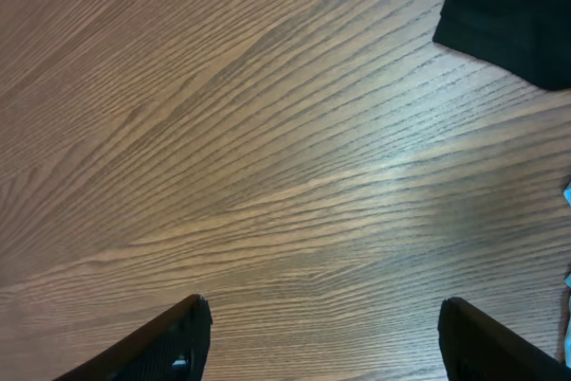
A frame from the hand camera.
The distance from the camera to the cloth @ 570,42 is 179 millimeters.
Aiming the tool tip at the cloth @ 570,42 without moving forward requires 129 millimeters to the right and 67 millimeters up.
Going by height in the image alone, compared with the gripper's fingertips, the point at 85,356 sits lower.
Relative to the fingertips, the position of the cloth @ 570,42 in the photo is higher.
